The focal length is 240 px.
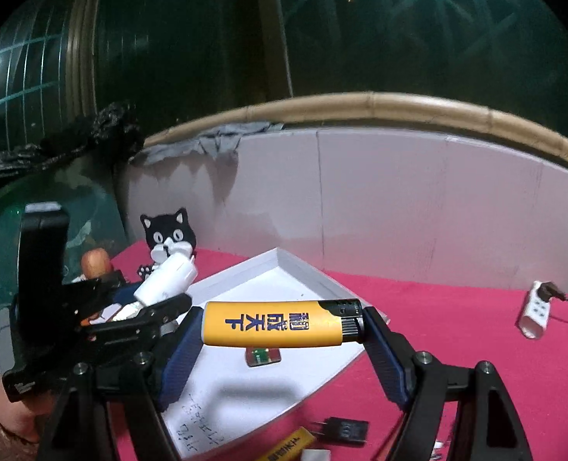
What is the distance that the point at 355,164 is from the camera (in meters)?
0.334

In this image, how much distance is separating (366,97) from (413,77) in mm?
207

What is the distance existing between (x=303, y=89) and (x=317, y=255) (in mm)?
331

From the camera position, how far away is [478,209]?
0.907 ft

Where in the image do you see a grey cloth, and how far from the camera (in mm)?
(223, 139), 387 mm

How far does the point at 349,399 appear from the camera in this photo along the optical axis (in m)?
0.209

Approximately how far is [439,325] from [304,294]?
0.223 meters

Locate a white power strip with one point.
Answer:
(535, 318)

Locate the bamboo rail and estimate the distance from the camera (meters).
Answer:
(401, 104), 0.292 meters

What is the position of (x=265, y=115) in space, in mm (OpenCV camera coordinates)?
(-32, -202, 382)

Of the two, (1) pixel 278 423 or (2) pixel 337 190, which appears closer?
(1) pixel 278 423

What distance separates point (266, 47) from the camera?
0.386 meters

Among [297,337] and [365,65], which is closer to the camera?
[297,337]

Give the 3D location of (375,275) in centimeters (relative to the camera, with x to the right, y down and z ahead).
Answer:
(16.2, 7.7, 39.5)

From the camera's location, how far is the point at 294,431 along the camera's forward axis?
17.4 centimetres

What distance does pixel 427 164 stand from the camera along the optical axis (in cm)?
28.9

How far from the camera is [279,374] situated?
0.250 meters

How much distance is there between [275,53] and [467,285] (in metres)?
0.574

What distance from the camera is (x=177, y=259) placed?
0.198 meters

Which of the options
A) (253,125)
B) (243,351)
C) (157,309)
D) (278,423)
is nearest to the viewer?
(157,309)
